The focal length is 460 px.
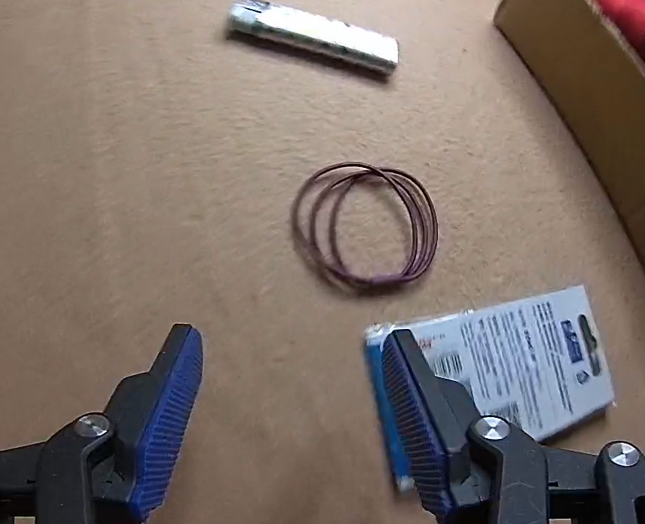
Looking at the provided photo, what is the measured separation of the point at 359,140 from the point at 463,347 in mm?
91

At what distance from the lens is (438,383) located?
8.9 centimetres

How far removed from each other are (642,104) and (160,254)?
215mm

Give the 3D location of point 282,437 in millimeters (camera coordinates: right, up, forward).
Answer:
(-12, -55, 137)

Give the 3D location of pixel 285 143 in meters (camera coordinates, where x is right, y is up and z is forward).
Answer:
(-0.014, 0.046, 0.175)

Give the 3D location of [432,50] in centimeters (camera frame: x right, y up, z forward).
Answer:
(5.9, 10.8, 21.8)

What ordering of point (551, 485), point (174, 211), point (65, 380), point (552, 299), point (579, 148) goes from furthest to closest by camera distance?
1. point (579, 148)
2. point (552, 299)
3. point (174, 211)
4. point (65, 380)
5. point (551, 485)

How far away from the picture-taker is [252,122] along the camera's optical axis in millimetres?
175

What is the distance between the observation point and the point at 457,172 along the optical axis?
0.19 metres

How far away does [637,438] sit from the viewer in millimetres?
166

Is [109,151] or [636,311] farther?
[636,311]

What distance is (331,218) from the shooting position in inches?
6.62

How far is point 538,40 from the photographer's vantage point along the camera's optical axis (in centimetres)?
21.6

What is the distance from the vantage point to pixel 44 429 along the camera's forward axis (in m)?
0.12

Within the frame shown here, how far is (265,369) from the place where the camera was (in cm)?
14.4

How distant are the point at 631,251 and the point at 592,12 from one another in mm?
121

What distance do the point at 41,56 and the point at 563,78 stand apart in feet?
0.85

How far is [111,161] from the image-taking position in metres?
0.15

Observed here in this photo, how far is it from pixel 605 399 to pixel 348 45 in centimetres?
19.2

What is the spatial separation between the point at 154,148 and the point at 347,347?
100 millimetres

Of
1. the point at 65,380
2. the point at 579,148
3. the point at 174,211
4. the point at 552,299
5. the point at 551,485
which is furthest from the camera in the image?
the point at 579,148

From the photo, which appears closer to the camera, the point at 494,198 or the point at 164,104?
the point at 164,104

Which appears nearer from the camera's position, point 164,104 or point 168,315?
point 168,315
